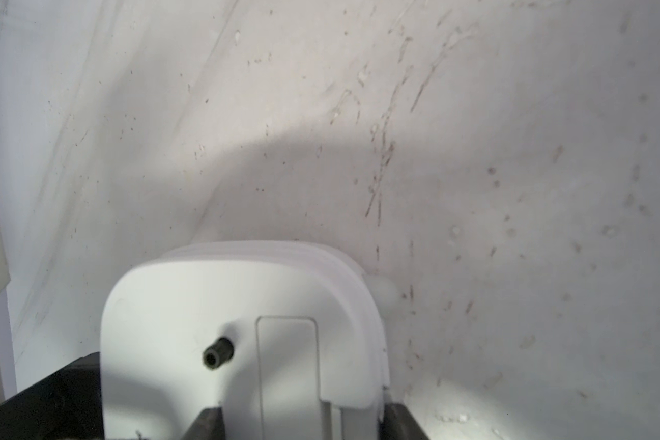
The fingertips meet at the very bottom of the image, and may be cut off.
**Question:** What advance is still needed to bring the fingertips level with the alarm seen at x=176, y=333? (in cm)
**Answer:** 1.5 cm.

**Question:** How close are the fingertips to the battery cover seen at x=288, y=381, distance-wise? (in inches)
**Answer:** I estimate 0.6 in.

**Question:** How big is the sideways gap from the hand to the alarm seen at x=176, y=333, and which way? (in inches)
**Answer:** About 1.5 in to the left, I think.

